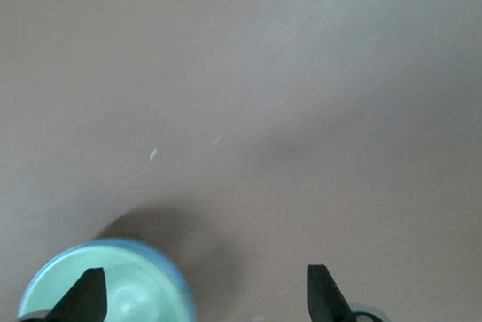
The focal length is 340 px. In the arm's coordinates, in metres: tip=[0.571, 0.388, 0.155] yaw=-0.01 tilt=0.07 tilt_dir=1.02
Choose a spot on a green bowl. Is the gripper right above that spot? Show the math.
Green bowl: pixel (151, 319)
Going straight down, the gripper lands at: (211, 204)
Error right in the image: about -0.053 m
Error up in the image: about -0.094 m
Image right, in the arm's axes = (cos(yaw), sin(yaw)) = (cos(-0.01), sin(-0.01)) = (1.000, -0.010)
Image up, in the arm's axes = (-sin(yaw), cos(yaw)) = (0.010, 1.000)
Move = error right * image right + error up * image up = -0.053 * (1.000, -0.010) + (-0.094) * (0.010, 1.000) = (-0.054, -0.093) m
Goal = tip + move = (0.571, 0.388) + (-0.054, -0.093) = (0.517, 0.295) m
Distance to move = sqrt((-0.054)^2 + (-0.093)^2) = 0.108 m
Lined up (within 0.02 m)? 0.108 >= 0.02, so no
